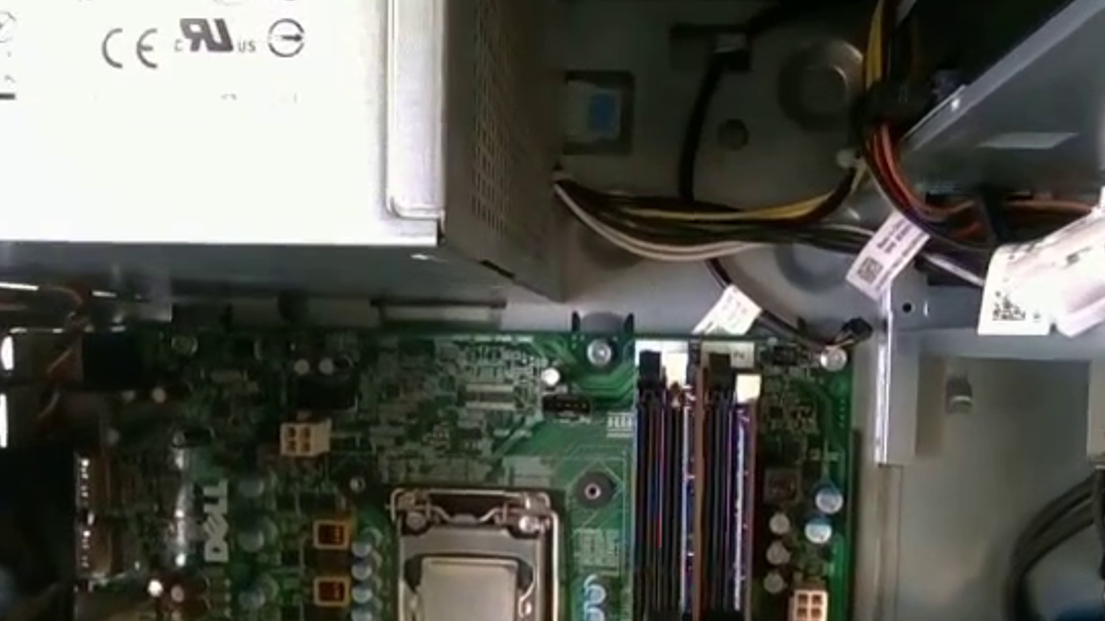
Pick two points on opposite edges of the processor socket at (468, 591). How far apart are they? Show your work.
True span ≈ 4.7 cm
Opposite edges: (401, 595), (552, 587)
Span in pixels = √((552 − 401)² + (595 − 587)²) = 151 px
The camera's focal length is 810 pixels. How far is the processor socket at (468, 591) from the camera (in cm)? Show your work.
Depth = focal length × true span ÷ span in pixels = 810 × 4.7 ÷ 151 = 25.2 cm
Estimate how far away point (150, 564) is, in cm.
25.9
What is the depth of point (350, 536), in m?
0.252
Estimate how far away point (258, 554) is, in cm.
25.8
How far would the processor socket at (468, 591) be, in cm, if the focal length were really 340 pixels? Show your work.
Depth = focal length × true span ÷ span in pixels = 340 × 4.7 ÷ 151 = 10.6 cm
